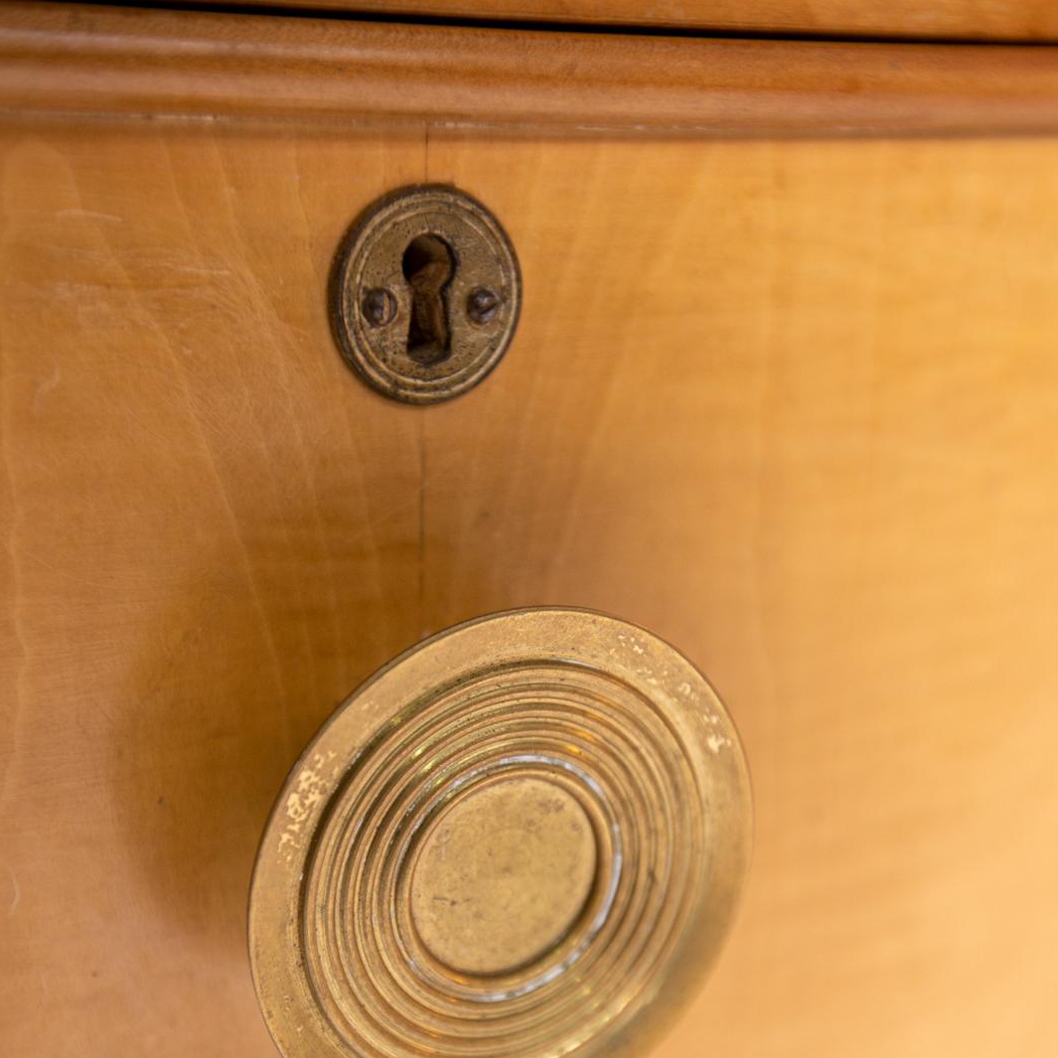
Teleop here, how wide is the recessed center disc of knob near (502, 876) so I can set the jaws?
approx. 2.1 centimetres
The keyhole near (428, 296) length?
approx. 1.2 centimetres
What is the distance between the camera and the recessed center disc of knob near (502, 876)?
approx. 17.3 centimetres
